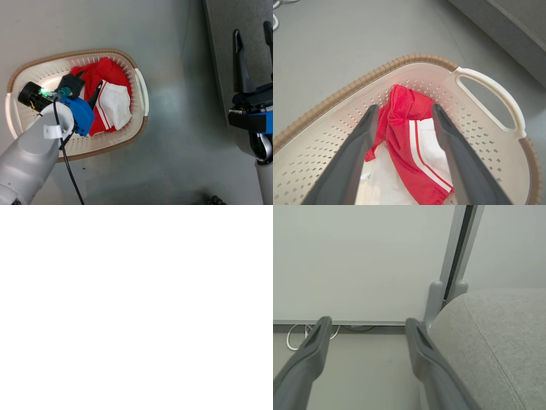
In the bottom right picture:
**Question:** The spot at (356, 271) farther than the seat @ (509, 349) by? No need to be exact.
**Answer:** The spot at (356, 271) sits 33 cm further back.

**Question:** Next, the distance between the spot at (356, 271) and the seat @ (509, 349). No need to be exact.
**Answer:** Just about 46 cm.

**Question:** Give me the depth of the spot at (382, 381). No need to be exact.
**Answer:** Its depth is about 56 cm.

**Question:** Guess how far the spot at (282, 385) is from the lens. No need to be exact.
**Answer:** Looks like 6 cm.

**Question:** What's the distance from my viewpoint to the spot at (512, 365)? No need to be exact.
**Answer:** The camera is 22 cm from the spot at (512, 365).

